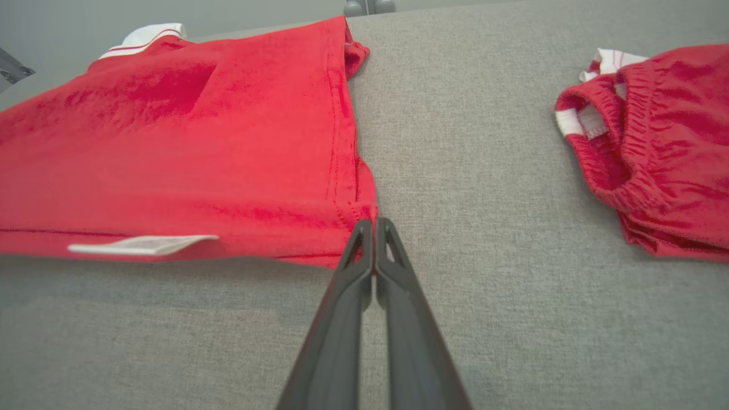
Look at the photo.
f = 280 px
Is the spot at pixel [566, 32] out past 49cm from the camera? No.
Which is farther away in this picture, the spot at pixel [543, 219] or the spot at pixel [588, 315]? spot at pixel [543, 219]
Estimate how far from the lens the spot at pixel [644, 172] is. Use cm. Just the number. 14.9
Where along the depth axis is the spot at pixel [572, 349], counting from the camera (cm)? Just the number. 15.0
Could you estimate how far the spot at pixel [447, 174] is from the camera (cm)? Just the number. 20.2
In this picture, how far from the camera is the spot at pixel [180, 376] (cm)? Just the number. 17.6
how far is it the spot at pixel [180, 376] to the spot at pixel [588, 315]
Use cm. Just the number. 25.1
